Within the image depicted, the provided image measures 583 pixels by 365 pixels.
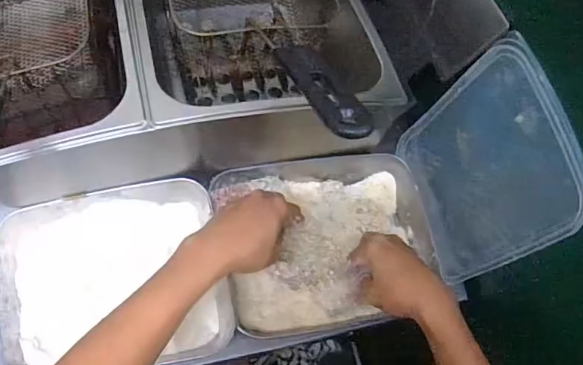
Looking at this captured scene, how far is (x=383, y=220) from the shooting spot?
0.570m

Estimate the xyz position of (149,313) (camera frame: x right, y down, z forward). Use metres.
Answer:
(-0.107, 0.098, 0.326)

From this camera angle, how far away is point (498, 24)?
447mm

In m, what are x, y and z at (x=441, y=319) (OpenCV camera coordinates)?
(0.131, 0.109, 0.370)

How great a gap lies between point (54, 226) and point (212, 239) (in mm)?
223

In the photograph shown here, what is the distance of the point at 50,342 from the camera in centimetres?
42.1

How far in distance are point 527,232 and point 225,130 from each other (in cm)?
36.5

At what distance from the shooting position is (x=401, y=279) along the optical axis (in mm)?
398

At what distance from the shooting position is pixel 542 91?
0.404 m

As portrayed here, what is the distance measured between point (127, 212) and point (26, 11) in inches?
12.61

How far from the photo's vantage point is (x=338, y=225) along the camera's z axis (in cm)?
54.7

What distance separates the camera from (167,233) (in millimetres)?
510

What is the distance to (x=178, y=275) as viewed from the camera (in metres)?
0.350

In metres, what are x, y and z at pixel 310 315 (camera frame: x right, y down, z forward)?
(0.022, 0.144, 0.492)

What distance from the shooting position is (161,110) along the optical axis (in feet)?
1.384
